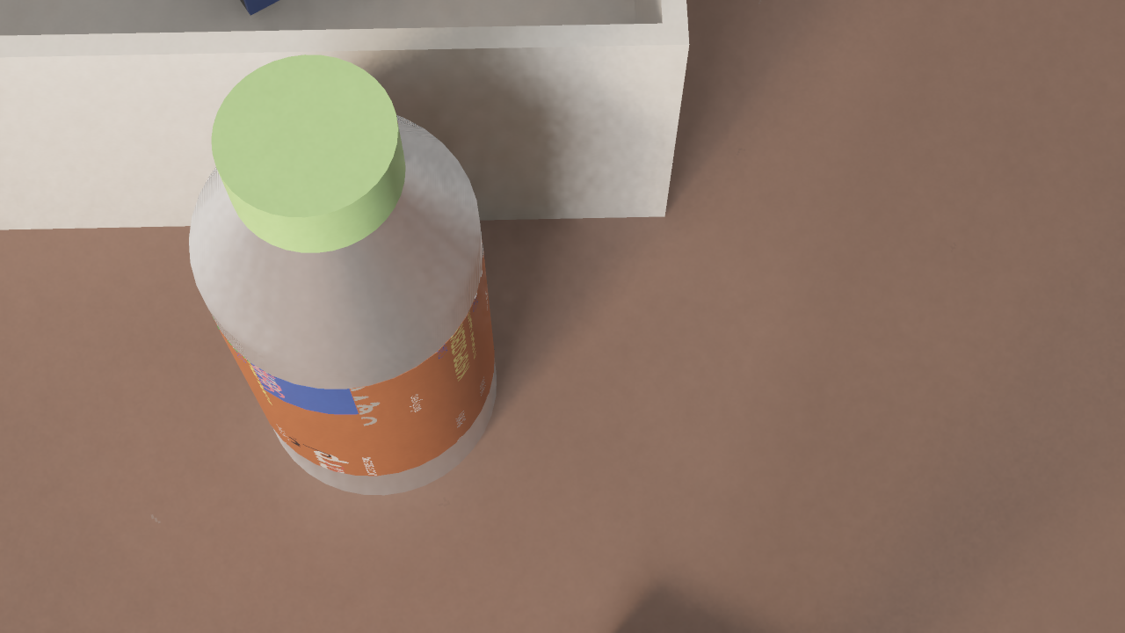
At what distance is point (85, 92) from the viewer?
12.18 inches

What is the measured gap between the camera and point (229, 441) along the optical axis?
1.130ft

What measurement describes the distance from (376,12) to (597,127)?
3.50 inches

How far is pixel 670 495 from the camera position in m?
0.34

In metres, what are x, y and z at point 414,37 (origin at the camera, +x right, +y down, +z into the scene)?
(-0.029, -0.055, 0.299)

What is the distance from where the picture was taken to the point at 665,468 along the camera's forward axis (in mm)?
342

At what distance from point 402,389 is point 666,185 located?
0.10 m

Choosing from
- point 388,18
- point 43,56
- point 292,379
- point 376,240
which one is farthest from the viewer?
point 388,18

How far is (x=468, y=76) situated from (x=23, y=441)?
0.442 feet

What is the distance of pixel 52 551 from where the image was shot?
1.098ft

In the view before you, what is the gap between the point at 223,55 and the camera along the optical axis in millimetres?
298

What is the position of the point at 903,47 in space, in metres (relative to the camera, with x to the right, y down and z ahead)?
(0.087, -0.068, 0.386)

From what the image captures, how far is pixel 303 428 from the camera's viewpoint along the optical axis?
30.3 centimetres

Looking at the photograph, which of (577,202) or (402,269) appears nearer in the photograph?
(402,269)

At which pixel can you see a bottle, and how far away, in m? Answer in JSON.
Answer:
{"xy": [346, 276], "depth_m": 0.255}

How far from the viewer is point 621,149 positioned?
0.34m

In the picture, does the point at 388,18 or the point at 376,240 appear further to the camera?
the point at 388,18

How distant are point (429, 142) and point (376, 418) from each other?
2.17 inches
